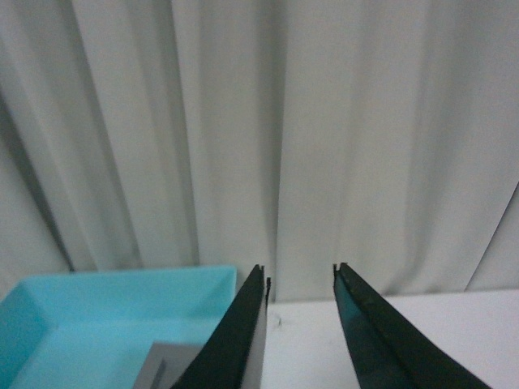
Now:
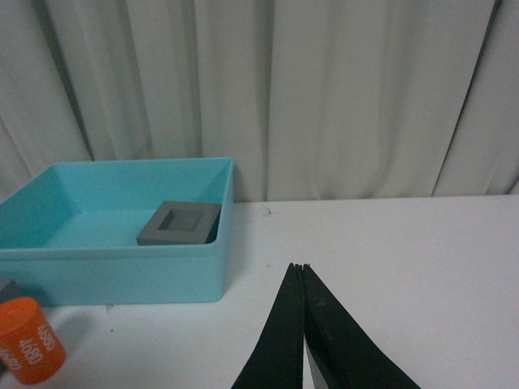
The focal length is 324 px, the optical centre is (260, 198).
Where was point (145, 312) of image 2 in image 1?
out of view
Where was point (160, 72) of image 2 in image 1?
[146, 182]
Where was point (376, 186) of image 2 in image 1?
[402, 282]
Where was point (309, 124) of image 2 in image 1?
[325, 229]
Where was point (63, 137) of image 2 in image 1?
[33, 249]
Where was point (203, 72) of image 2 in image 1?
[197, 182]
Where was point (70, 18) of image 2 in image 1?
[35, 124]
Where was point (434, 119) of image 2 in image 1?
[473, 218]
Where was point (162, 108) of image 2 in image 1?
[150, 218]
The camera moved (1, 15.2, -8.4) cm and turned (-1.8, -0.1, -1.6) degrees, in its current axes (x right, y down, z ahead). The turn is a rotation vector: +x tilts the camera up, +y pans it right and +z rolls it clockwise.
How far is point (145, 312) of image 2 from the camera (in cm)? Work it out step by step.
In image 1: out of view, so can't triangulate
Estimated depth ≈ 40.8 cm
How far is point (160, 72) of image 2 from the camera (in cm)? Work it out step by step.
In image 1: (146, 182)
Lens distortion: small
With the camera's turn undone = (146, 182) rotated by (1.8, 0.1, 1.6) degrees = (147, 169)
Shift in y = 169 − 72 = 97 px
Pixels from centre = 169 − 198 = -29 px
Depth = (focal length × move down − pixels from centre × move ahead) ÷ shift = (324 × 15.2 − (-29) × (-8.4)) ÷ 97 = (4924.8 − 243.6) ÷ 97 = 4681.2 ÷ 97 = 48.3 cm
